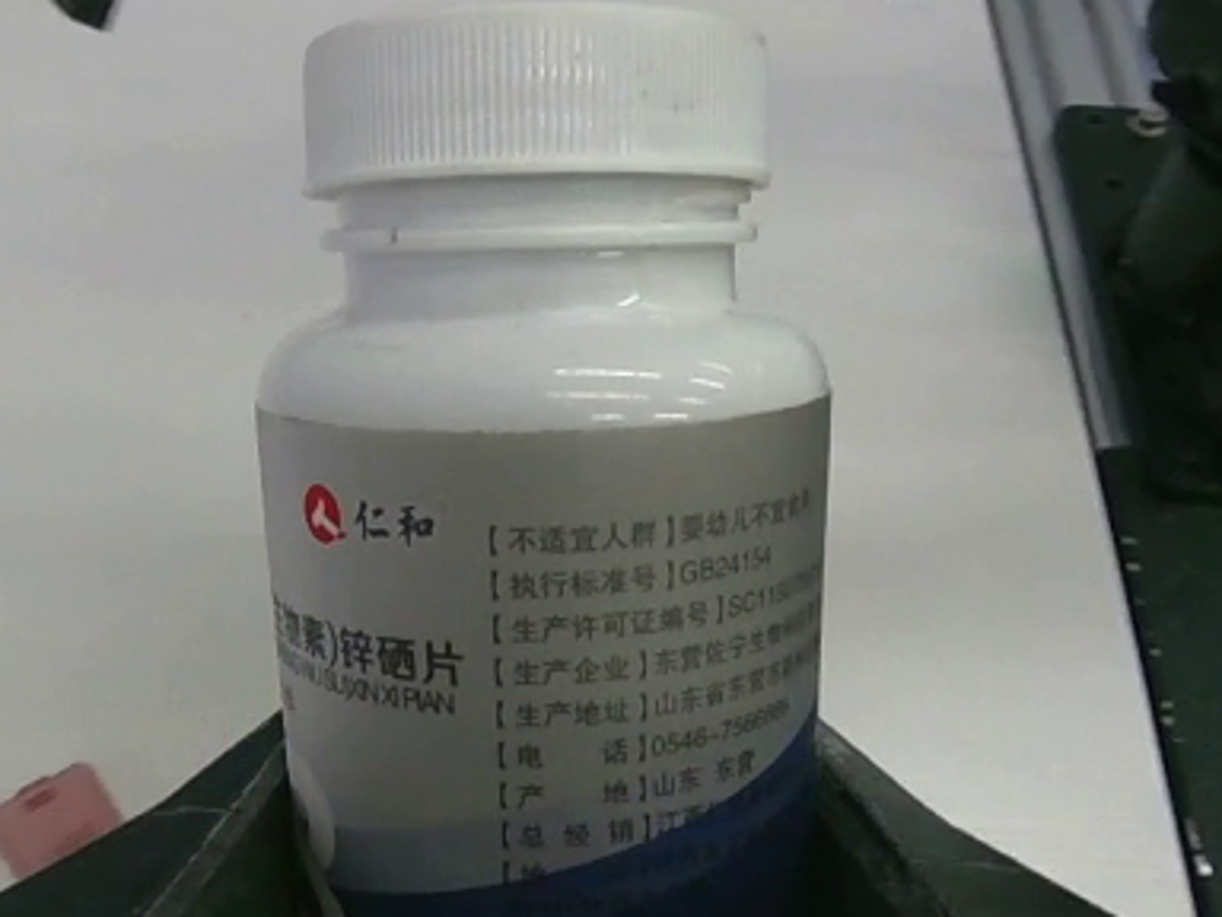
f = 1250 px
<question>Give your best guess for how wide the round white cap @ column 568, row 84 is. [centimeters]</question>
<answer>1.1 cm.</answer>
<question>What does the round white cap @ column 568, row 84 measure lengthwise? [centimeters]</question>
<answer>3.6 cm.</answer>
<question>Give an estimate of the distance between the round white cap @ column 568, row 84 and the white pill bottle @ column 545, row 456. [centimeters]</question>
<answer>2.7 cm.</answer>
